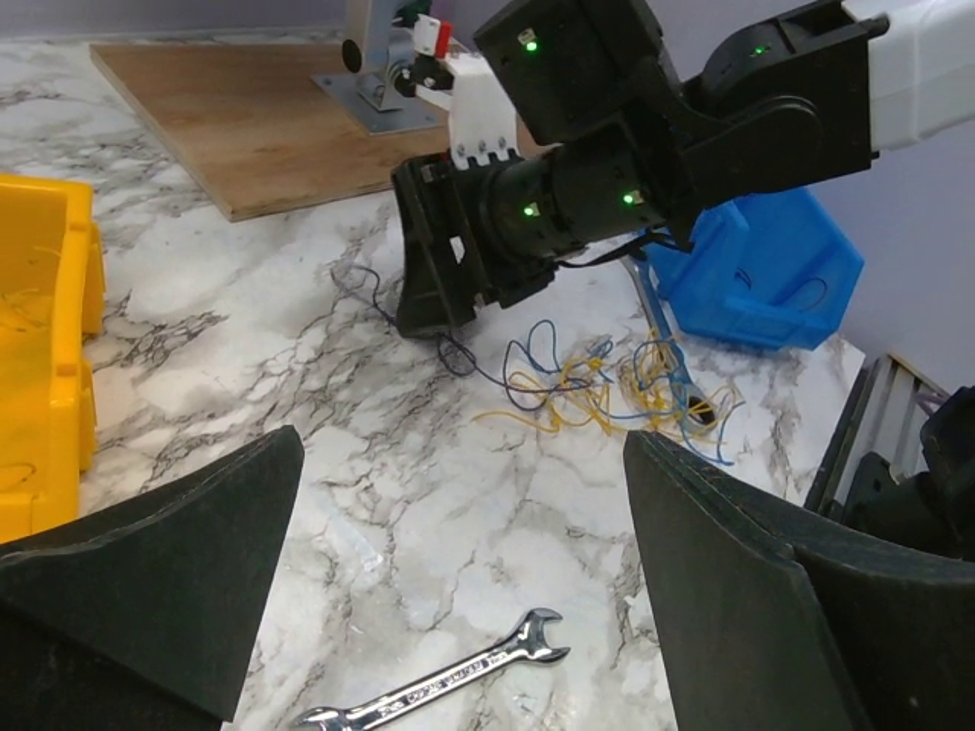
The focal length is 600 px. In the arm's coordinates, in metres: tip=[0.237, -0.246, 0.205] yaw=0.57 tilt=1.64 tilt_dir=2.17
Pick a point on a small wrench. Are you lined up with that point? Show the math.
Small wrench: pixel (526, 646)
Where the gripper would land if lowered straight down: (339, 677)
Offset right in the image ≈ 0.094 m
Offset up in the image ≈ 0.025 m
Image right, in the arm's axes = (cos(yaw), sin(yaw)) = (cos(0.57), sin(0.57)) = (0.842, 0.540)
Image up, in the arm's axes = (-sin(yaw), cos(yaw)) = (-0.540, 0.842)
Move = offset right × image right + offset up × image up = 0.094 × (0.842, 0.540) + 0.025 × (-0.540, 0.842) = (0.066, 0.072) m
New position = tip + move = (0.237, -0.246) + (0.066, 0.072) = (0.303, -0.174) m
Distance to move = √(0.066² + 0.072²) = 0.098 m
Lined up (within 0.02 m)? 0.098 ≥ 0.02, so no
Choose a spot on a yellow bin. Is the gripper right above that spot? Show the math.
Yellow bin: pixel (32, 312)
Where the gripper would land if lowered straight down: (339, 677)
Offset right in the image ≈ -0.201 m
Offset up in the image ≈ 0.160 m
Image right, in the arm's axes = (cos(yaw), sin(yaw)) = (cos(0.57), sin(0.57)) = (0.842, 0.540)
Image up, in the arm's axes = (-sin(yaw), cos(yaw)) = (-0.540, 0.842)
Move = offset right × image right + offset up × image up = -0.201 × (0.842, 0.540) + 0.160 × (-0.540, 0.842) = (-0.256, 0.026) m
New position = tip + move = (0.237, -0.246) + (-0.256, 0.026) = (-0.019, -0.220) m
Distance to move = √((-0.256)² + 0.026²) = 0.257 m
Lined up (within 0.02 m)? 0.257 ≥ 0.02, so no
